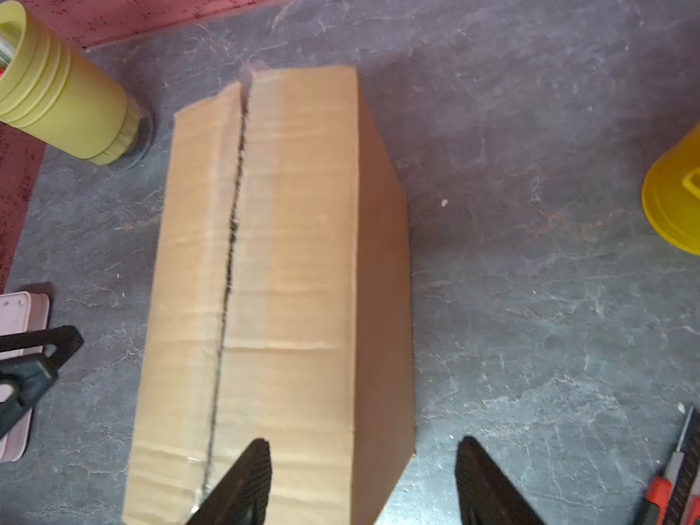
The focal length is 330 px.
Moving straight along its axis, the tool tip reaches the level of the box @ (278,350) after 66 mm.
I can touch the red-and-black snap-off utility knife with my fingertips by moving 217 mm to the right, 148 mm down and 65 mm forward.
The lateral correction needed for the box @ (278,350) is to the left.
